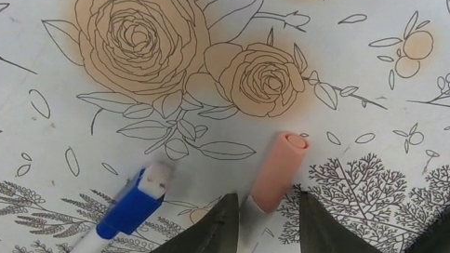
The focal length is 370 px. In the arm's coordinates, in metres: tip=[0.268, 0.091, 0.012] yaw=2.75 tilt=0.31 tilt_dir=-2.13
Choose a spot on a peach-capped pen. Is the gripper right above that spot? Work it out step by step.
Peach-capped pen: pixel (281, 167)
Going straight down, the gripper lands at: (268, 200)
Offset right in the image ≈ 0.005 m
Offset up in the image ≈ 0.017 m
Image right, in the arm's axes = (cos(yaw), sin(yaw)) = (cos(2.75), sin(2.75)) = (-0.924, 0.382)
Image up, in the arm's axes = (-sin(yaw), cos(yaw)) = (-0.382, -0.924)
Move = offset right × image right + offset up × image up = 0.005 × (-0.924, 0.382) + 0.017 × (-0.382, -0.924) = (-0.011, -0.014) m
Goal = tip + move = (0.268, 0.091) + (-0.011, -0.014) = (0.257, 0.077) m
Length of the move = √((-0.011)² + (-0.014)²) = 0.018 m
Lined up (within 0.02 m)? 0.018 < 0.02, so yes
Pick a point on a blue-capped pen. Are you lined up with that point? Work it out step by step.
Blue-capped pen: pixel (142, 196)
Going straight down, the gripper lands at: (268, 200)
Offset right in the image ≈ -0.046 m
Offset up in the image ≈ 0.012 m
Image right, in the arm's axes = (cos(yaw), sin(yaw)) = (cos(2.75), sin(2.75)) = (-0.924, 0.382)
Image up, in the arm's axes = (-sin(yaw), cos(yaw)) = (-0.382, -0.924)
Move = offset right × image right + offset up × image up = -0.046 × (-0.924, 0.382) + 0.012 × (-0.382, -0.924) = (0.038, -0.029) m
Goal = tip + move = (0.268, 0.091) + (0.038, -0.029) = (0.306, 0.062) m
Length of the move = √(0.038² + (-0.029)²) = 0.048 m
Lined up (within 0.02 m)? 0.048 ≥ 0.02, so no
